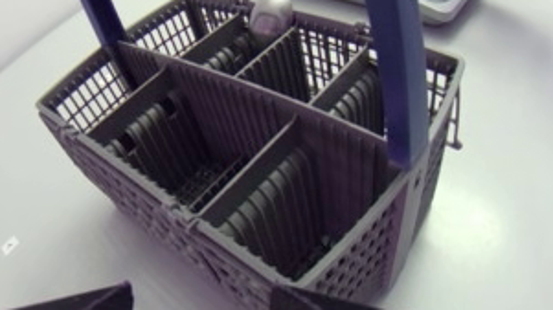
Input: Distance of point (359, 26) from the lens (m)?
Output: 0.238 metres.
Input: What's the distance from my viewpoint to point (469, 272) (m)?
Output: 0.241 metres from the camera.
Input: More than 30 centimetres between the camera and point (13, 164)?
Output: yes
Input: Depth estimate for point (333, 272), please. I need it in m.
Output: Approximately 0.150 metres.
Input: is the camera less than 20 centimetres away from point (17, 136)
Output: no
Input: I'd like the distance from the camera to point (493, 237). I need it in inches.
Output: Somewhere near 10.0 inches.
